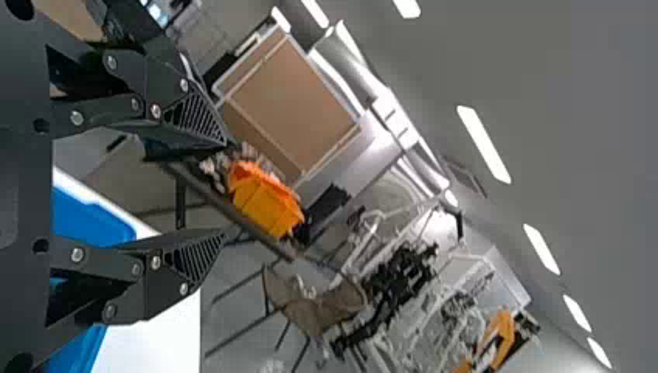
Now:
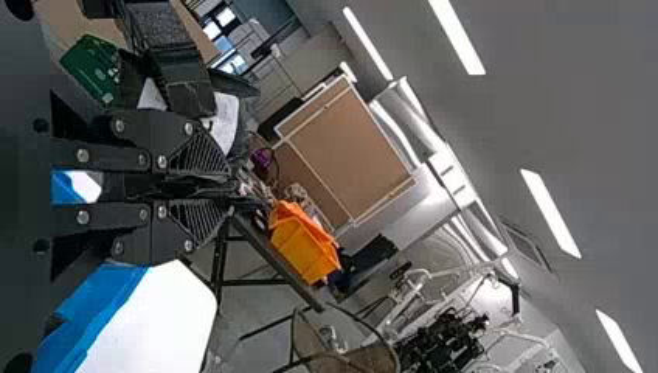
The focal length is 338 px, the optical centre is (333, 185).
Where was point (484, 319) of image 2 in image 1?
[435, 247]
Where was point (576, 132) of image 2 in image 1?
[504, 68]
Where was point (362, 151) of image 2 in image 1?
[306, 103]
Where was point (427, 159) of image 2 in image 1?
[370, 105]
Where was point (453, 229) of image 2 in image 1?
[400, 170]
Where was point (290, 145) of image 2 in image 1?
[231, 103]
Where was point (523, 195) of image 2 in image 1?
[459, 130]
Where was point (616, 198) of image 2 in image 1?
[538, 125]
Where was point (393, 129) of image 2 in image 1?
[334, 79]
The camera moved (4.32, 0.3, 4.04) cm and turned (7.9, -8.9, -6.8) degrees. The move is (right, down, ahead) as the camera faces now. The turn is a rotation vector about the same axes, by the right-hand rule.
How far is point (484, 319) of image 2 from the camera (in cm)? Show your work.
Match in image 1: (435, 247)
Lens distortion: small
With the camera's turn undone = (435, 247) rotated by (-7.9, 8.9, 6.8) degrees = (489, 319)
Disparity in x = 489 − 484 = 5 px, too small to triangulate
Depth ≈ 277.4 cm
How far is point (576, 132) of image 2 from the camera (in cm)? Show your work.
Match in image 1: (504, 68)
Lens distortion: small
With the camera's turn undone = (504, 68) rotated by (-7.9, 8.9, 6.8) degrees = (580, 134)
Disparity in x = 580 − 576 = 4 px, too small to triangulate
Depth ≈ 259.8 cm
